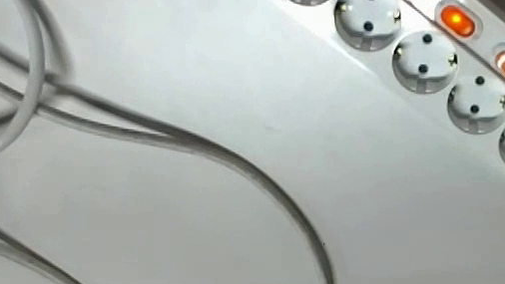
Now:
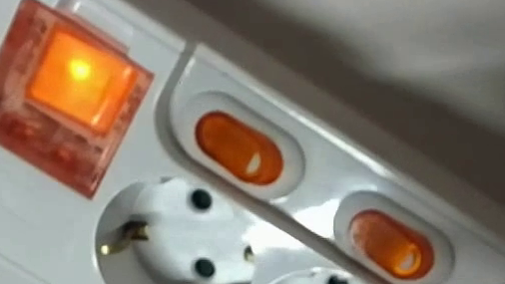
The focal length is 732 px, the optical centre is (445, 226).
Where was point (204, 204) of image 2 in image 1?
out of view
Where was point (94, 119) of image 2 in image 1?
out of view
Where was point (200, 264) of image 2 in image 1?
out of view
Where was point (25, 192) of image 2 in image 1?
out of view
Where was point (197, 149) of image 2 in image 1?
out of view
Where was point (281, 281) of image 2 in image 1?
out of view
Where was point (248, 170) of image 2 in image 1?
out of view
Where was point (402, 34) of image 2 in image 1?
out of view
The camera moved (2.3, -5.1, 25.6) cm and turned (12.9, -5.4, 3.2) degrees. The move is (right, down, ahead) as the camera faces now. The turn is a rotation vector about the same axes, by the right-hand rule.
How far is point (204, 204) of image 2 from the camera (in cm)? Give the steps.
In image 1: out of view, so can't triangulate
Depth by eye ≈ 18.6 cm
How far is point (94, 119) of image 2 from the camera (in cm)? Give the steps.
In image 1: out of view, so can't triangulate
Depth by eye ≈ 16.8 cm
